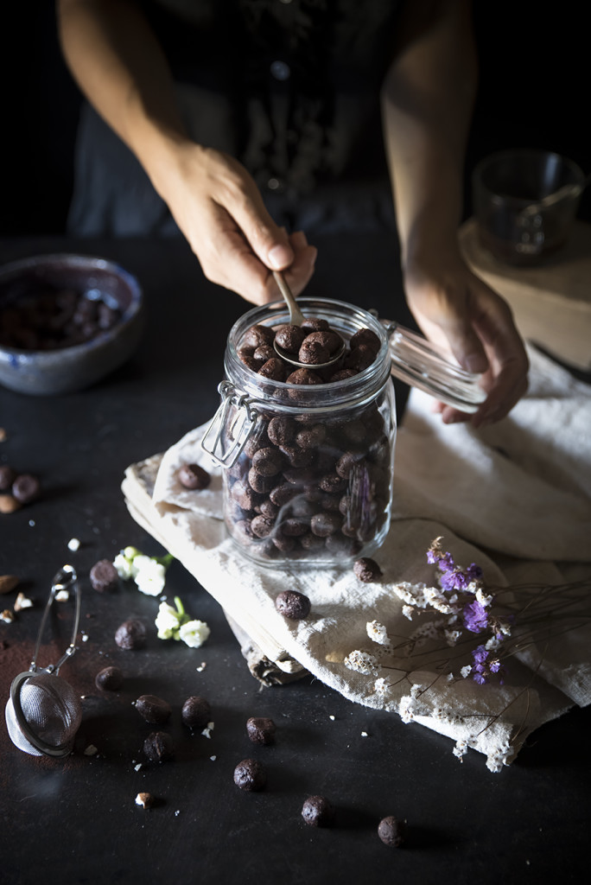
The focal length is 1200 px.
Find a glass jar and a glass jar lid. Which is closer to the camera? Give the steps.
Glass jar: at (316, 442), depth: about 66.8 cm
Glass jar lid: at (432, 370), depth: about 77.4 cm
Comparison: 66.8 < 77.4
Closer to the camera: glass jar
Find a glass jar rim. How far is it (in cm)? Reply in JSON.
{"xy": [308, 391], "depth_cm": 65.5}
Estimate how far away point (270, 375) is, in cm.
66.6
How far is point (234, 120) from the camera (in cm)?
104.1
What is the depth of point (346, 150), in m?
1.06
